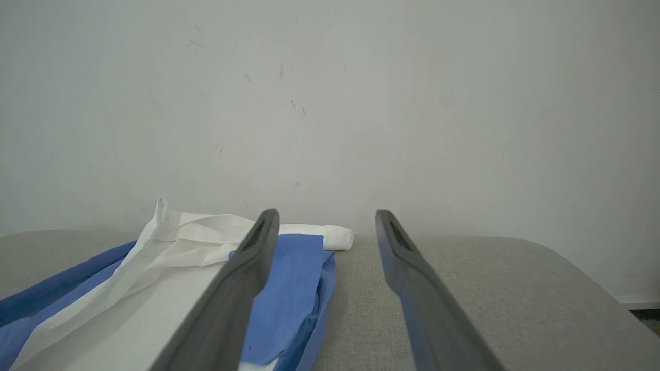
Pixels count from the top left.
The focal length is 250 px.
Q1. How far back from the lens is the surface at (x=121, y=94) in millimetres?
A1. Depth: 497 mm.

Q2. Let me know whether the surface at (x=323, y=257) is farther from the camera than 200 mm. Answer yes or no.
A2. yes

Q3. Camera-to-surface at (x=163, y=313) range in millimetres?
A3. Roughly 272 mm from the viewpoint.

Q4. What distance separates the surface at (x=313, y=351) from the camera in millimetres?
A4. Close to 214 mm.

